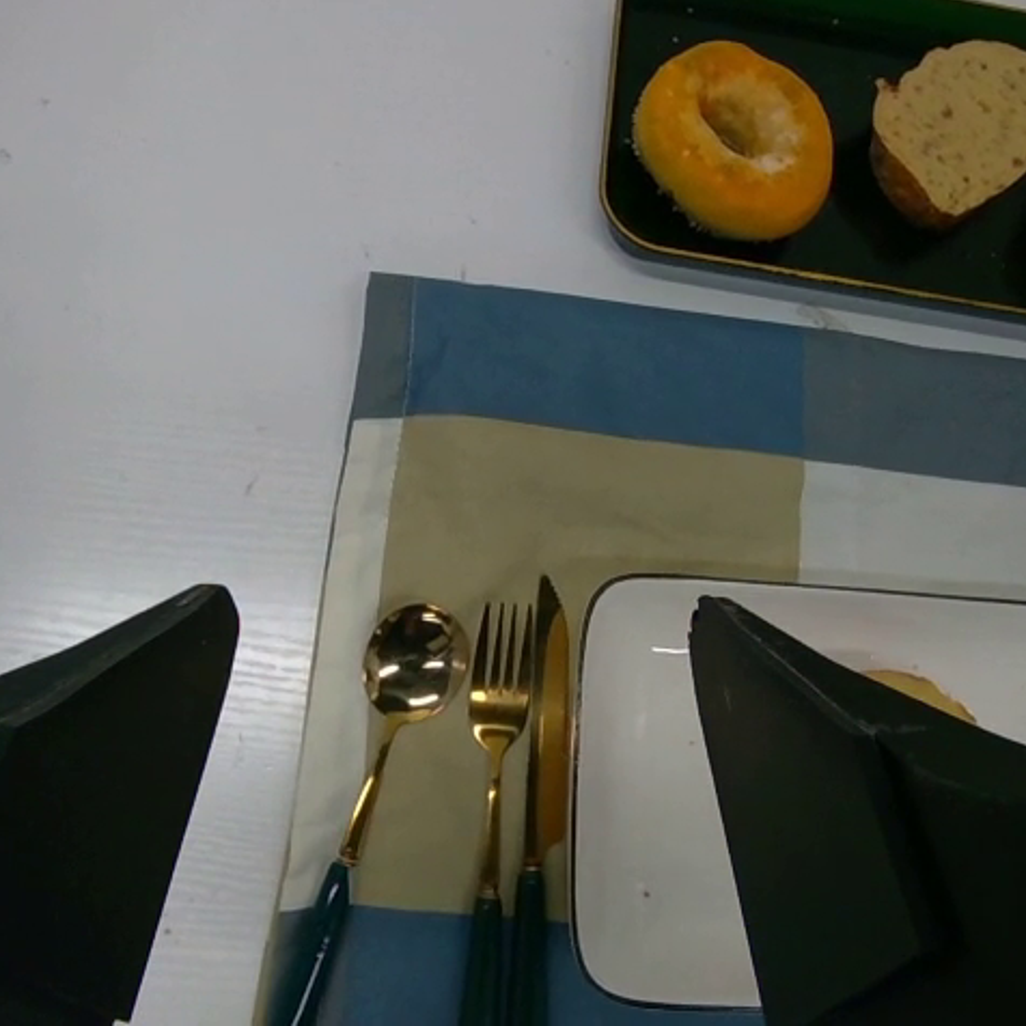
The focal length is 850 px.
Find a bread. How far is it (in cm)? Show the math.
Location: (968, 121)
Edge pixels: (921, 60), (1007, 187)
Size in the image = √((1007 - 921)² + (187 - 60)²) = 153 px
Physical size ≈ 7.7 cm
Distance = focal length · physical size / size in the image = 850 · 7.7 / 153 = 42.8 cm
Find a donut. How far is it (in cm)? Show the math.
Location: (729, 130)
Edge pixels: (662, 65), (813, 216)
Size in the image = √((813 - 662)² + (216 - 65)²) = 214 px
Physical size ≈ 9.8 cm
Distance = focal length · physical size / size in the image = 850 · 9.8 / 214 = 38.9 cm
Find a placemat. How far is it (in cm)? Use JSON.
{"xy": [589, 442], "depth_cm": 36.2}
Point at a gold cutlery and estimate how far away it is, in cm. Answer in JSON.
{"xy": [503, 660], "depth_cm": 34.0}
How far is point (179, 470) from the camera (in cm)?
35.3
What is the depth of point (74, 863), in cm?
9.3
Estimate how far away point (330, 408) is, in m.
0.37
